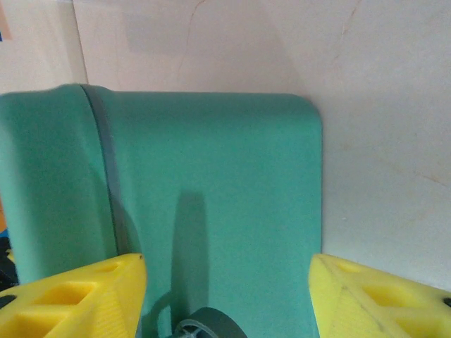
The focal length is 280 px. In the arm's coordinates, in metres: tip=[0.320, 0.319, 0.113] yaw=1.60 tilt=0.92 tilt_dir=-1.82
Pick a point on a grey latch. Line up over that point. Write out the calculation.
Grey latch: at (205, 327)
Where the gripper would land: (368, 202)
Error right in the picture ≈ 0.000 m
Error up in the picture ≈ -0.019 m
Picture right, in the arm's axes = (cos(yaw), sin(yaw)) = (cos(1.60), sin(1.60)) = (-0.029, 1.000)
Picture up, in the arm's axes = (-sin(yaw), cos(yaw)) = (-1.000, -0.029)
Move = error right * picture right + error up * picture up = 0.000 * (-0.029, 1.000) + (-0.019) * (-1.000, -0.029) = (0.019, 0.001) m
Target = tip + move = (0.320, 0.319) + (0.019, 0.001) = (0.339, 0.320) m
Length of the move = sqrt(0.019^2 + 0.001^2) = 0.019 m
Lined up before moving (within 0.02 m)? 0.019 < 0.02, so yes
